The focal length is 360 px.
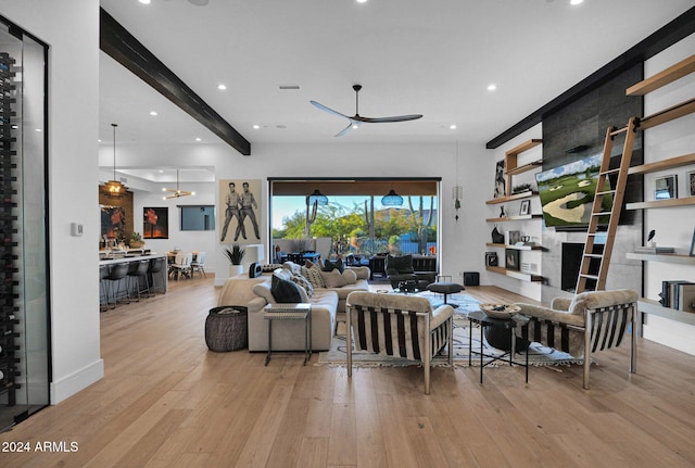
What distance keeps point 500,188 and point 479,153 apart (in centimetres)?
105

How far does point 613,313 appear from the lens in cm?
310

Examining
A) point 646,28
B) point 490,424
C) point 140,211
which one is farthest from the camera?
point 140,211

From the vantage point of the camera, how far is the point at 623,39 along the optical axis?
4.01 m

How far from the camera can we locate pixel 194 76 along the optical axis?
197 inches

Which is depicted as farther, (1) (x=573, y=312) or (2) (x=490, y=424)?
(1) (x=573, y=312)

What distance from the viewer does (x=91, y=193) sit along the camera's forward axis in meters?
3.03

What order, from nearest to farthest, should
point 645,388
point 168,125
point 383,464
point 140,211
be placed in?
point 383,464, point 645,388, point 168,125, point 140,211

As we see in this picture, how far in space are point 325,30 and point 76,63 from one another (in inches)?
91.1

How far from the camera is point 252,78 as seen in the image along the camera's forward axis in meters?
5.05

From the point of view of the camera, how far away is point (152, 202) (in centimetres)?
1260

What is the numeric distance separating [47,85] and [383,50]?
10.8 feet

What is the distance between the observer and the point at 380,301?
3.01 m

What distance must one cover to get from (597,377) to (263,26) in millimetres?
4685

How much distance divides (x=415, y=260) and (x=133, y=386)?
691 centimetres

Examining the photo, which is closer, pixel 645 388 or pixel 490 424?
pixel 490 424

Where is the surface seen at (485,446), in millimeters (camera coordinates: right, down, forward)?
(827, 1271, 2137)

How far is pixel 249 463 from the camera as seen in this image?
198cm

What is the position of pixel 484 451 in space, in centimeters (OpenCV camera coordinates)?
(80, 127, 209)

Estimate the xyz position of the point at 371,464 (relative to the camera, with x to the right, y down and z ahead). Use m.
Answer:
(0.13, 1.26, 1.96)

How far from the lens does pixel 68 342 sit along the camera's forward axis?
2.77 m

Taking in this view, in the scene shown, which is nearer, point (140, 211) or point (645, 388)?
point (645, 388)

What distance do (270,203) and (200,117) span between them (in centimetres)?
316
